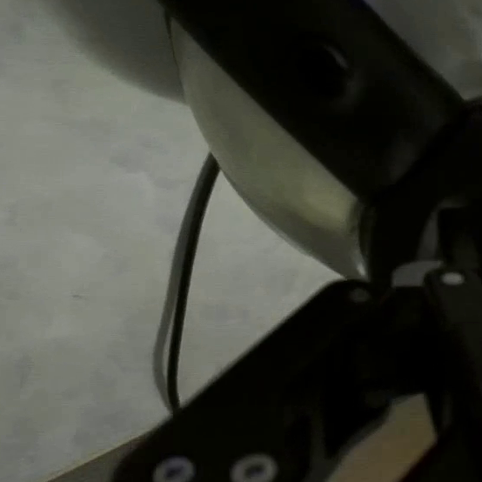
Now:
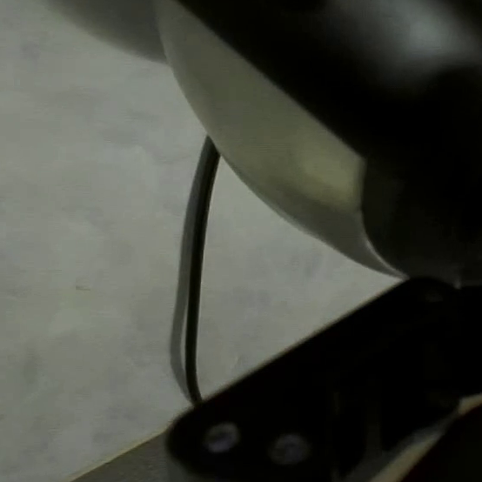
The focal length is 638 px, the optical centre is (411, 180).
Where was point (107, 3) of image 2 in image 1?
[128, 48]
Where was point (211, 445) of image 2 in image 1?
on the gripper
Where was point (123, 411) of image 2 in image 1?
[105, 414]
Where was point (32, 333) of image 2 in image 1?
[29, 337]
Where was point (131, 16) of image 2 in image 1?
[148, 59]
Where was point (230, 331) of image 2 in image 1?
[211, 342]
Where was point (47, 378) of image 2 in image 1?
[38, 379]
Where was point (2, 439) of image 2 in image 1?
out of view
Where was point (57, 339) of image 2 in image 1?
[51, 344]
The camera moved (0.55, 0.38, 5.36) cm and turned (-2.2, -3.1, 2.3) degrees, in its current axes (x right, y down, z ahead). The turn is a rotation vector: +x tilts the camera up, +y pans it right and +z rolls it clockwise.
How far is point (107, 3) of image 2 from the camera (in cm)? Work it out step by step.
Same point in image 1: (128, 48)
Lens distortion: small
With the camera's turn undone = (128, 48) rotated by (2.2, 3.1, -2.3) degrees = (161, 36)
Disparity in x = 161 - 107 = 54 px
Pixels from centre = 161 - 411 = -250 px
Depth = (focal length * move right - pixels from centre * move ahead) / disparity = (638 * 0.55 - (-250) * 5.36) / 54 = (350.9 - (-1340)) / 54 = 1690.9 / 54 = 31.3 cm
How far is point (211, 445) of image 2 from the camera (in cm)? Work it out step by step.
Same point in image 1: it moves with the camera, so can't triangulate
Depth by eye ≈ 8.4 cm
